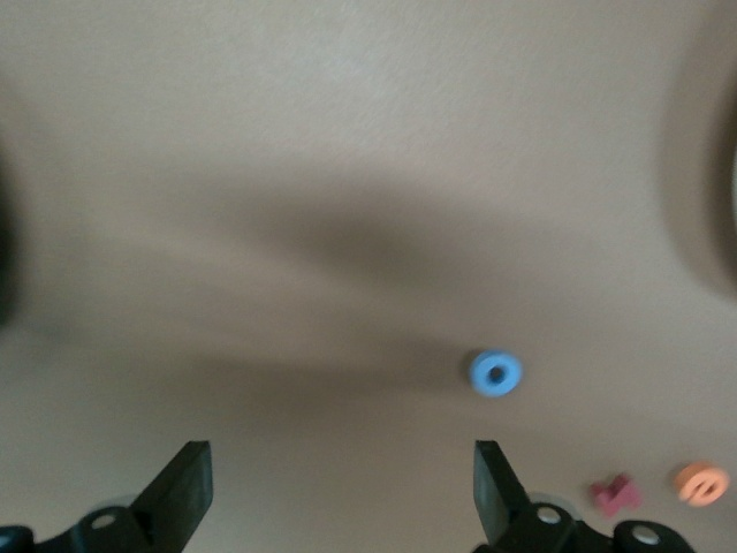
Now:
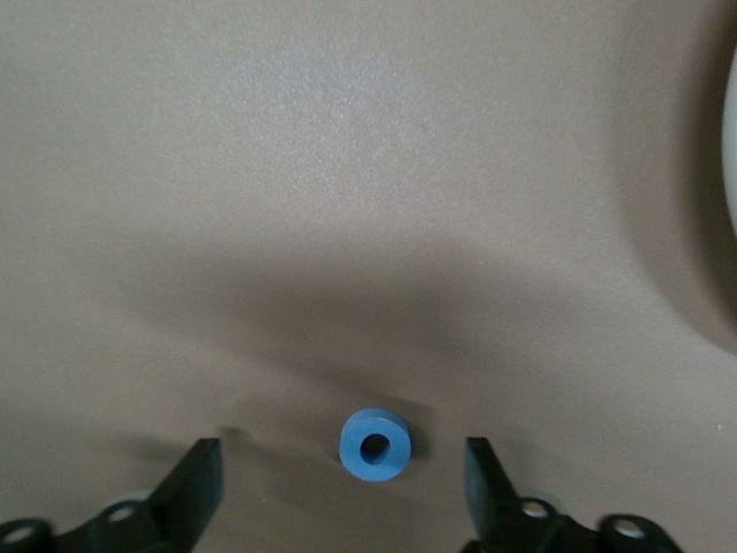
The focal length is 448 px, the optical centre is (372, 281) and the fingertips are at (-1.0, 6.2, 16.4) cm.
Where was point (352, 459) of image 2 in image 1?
[480, 383]
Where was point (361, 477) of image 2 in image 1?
[483, 394]
